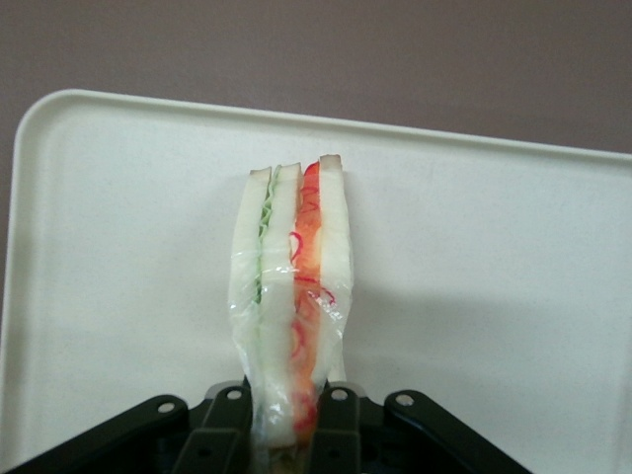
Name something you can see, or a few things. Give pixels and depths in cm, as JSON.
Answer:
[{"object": "cream tray", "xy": [118, 248], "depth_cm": 22.4}, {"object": "sandwich", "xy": [292, 277], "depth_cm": 13.5}]

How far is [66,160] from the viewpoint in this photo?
22.0 centimetres

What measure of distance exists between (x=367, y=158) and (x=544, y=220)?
109mm

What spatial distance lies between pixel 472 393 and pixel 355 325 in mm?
81

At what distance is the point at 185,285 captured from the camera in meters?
0.23

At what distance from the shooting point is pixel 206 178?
0.22 metres

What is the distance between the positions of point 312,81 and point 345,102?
0.073 ft

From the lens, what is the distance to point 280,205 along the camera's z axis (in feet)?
0.50

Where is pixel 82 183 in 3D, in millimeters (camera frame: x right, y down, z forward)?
(-138, -34, 222)

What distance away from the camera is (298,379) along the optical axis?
12.0 cm

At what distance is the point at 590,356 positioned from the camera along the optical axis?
0.23 m

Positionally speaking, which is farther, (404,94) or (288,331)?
(404,94)

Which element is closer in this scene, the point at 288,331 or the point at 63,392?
the point at 288,331

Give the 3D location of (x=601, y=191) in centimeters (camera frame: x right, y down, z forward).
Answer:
(16.4, -3.0, 22.0)

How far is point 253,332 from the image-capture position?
12.8 centimetres

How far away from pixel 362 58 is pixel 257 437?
199mm

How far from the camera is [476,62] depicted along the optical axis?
218 mm
